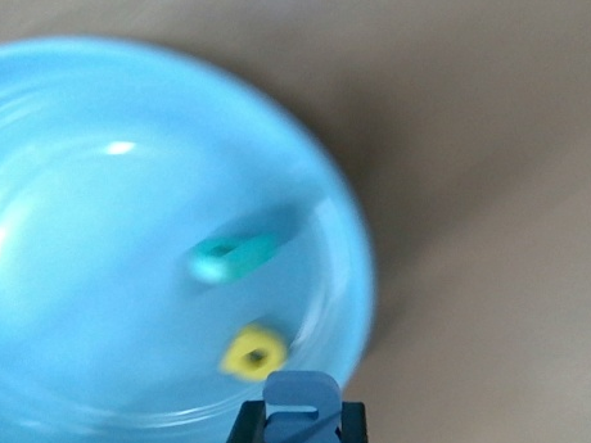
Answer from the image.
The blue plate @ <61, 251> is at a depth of 8 inches.
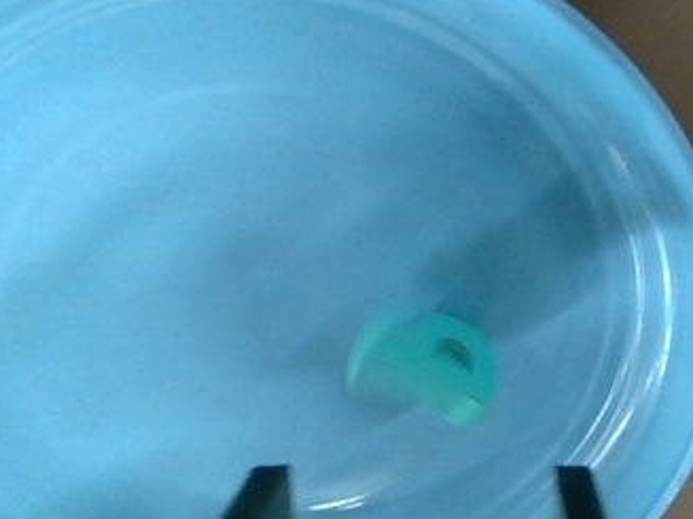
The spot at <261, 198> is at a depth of 7 inches.
